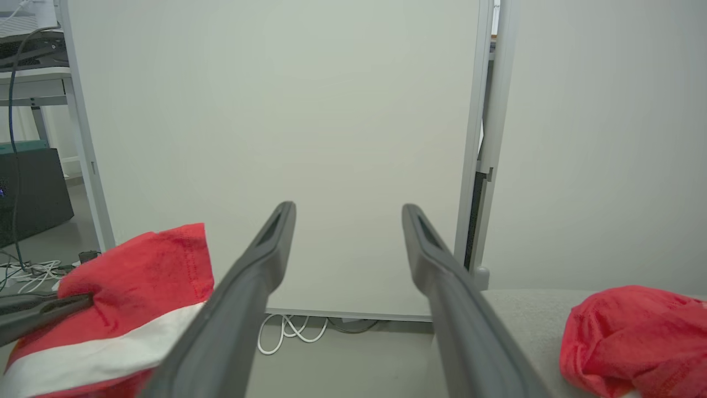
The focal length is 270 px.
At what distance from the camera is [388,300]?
0.757m

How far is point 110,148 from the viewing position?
0.697m

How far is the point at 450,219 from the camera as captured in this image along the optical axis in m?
0.675

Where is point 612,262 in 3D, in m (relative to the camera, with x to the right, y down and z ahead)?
(0.679, 0.165, 0.667)

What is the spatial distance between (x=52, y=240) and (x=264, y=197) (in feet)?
5.553

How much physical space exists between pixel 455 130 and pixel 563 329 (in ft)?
1.404

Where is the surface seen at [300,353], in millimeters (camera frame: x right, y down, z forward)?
(-138, 428, 740)

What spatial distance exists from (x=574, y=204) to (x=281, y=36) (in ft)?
2.580

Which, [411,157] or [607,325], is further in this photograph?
[411,157]

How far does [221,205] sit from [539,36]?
836 mm

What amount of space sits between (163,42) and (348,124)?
18.56 inches

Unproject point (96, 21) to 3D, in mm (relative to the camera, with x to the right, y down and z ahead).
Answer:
(-606, -423, 608)

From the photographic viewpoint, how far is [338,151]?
64.9 cm

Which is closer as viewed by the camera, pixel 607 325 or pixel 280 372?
pixel 607 325

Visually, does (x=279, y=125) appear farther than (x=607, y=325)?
Yes

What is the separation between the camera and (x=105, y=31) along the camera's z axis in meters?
0.612

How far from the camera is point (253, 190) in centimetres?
69.7

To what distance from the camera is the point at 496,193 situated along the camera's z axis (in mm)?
645

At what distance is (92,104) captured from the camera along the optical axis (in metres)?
0.666

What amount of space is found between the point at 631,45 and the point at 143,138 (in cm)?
114.4

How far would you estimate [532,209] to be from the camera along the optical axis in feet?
2.127
